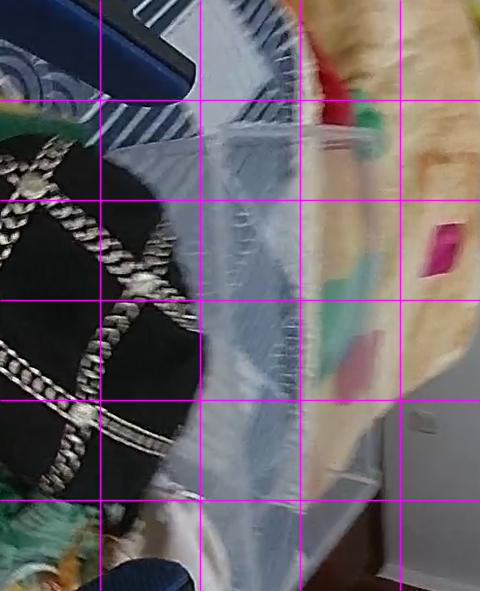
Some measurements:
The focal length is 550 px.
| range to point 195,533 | 246mm. |
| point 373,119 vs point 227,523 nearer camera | Point 227,523. |
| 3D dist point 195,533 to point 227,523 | 18mm. |
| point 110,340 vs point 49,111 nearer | Point 110,340. |
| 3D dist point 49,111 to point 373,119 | 503mm. |
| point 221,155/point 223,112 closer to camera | Point 221,155. |
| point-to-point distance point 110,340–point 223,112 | 186mm. |
